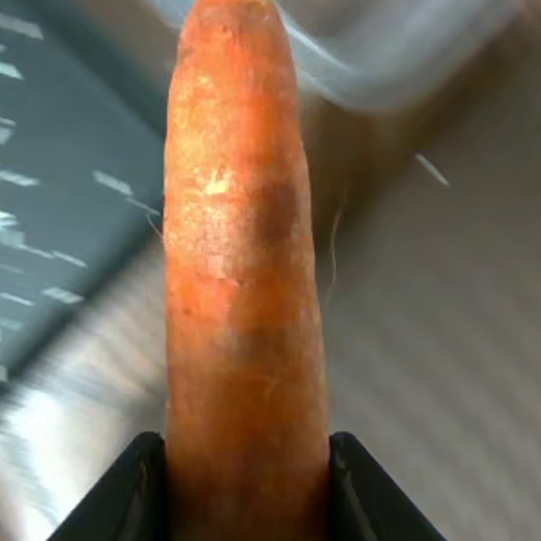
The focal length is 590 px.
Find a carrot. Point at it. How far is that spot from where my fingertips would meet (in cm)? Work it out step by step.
Where the fingertips would meet: at (231, 465), depth ≈ 9.5 cm
Carrot: at (245, 340), depth ≈ 7.7 cm
Ahead = object depth − fingertip depth = 7.7 − 9.5 = -1.8 cm
Right of the fingertips ≈ 0.2 cm
Down from the fingertips ≈ -2.3 cm
Distance = √(ahead² + right² + down²) = √((-1.8)² + 0.2² + (-2.3)²) = 2.9 cm
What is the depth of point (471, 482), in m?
0.25
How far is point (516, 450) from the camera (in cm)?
25.2
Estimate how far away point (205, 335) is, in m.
0.08
